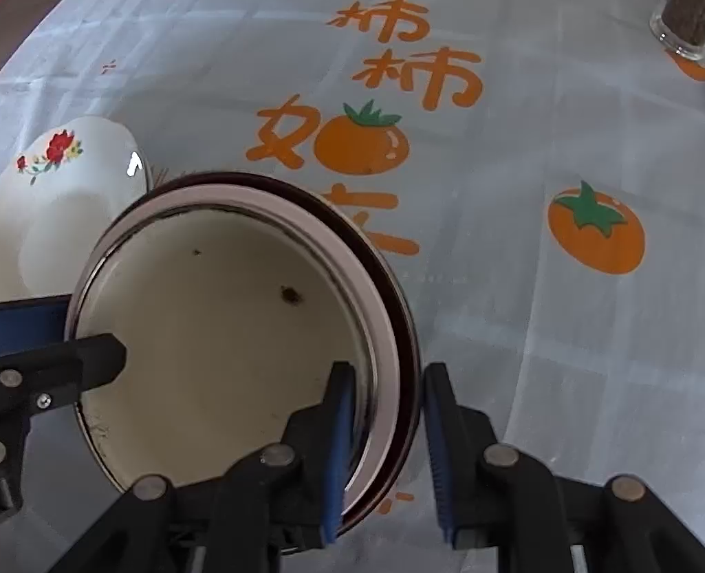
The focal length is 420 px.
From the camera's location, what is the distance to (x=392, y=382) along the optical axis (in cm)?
11.1

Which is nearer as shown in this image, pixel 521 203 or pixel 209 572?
pixel 209 572

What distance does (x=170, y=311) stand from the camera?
145 millimetres

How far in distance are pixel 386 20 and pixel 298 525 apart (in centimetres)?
33.0

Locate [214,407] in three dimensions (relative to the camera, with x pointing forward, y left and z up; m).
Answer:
(0.150, 0.053, -0.046)

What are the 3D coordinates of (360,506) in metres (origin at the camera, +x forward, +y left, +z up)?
(0.111, -0.001, -0.064)

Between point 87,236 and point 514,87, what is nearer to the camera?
point 87,236

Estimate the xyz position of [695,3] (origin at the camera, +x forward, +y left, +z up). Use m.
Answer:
(0.205, -0.290, 0.243)

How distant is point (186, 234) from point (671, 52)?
0.408m

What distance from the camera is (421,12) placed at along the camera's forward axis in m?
0.281

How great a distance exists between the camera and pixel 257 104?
262mm

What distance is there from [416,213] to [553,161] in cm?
9.3

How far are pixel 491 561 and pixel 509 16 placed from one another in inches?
14.69

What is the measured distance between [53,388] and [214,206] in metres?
0.075

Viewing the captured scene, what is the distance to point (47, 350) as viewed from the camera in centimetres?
10.3

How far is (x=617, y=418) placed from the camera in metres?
0.174

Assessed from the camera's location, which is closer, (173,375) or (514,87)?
(173,375)

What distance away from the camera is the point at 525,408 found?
0.183m

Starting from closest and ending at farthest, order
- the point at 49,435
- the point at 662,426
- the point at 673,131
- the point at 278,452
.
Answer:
the point at 278,452, the point at 662,426, the point at 49,435, the point at 673,131

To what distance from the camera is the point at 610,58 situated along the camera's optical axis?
0.251 meters

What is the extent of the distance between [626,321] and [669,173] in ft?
0.386

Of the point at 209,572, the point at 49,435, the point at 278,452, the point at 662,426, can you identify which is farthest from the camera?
the point at 49,435

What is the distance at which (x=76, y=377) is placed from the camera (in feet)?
0.354
